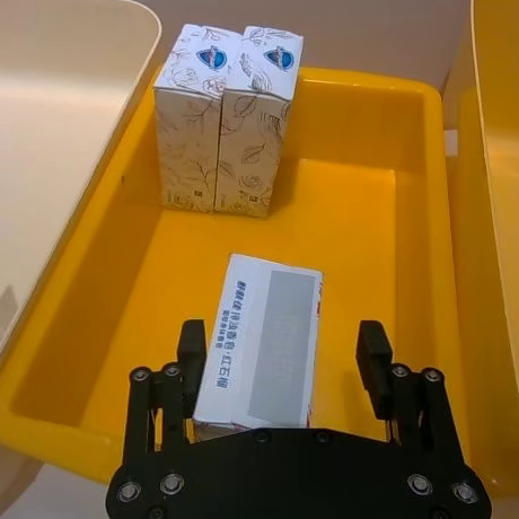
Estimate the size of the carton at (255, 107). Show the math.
Physical size ≈ 11.2 cm
Endpoints: (232, 212), (273, 28)
Size in pixels = sqrt((273 - 232)^2 + (212 - 28)^2) = 189 px
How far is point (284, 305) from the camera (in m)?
0.152
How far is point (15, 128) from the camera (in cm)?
35.9
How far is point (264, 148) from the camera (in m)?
0.246
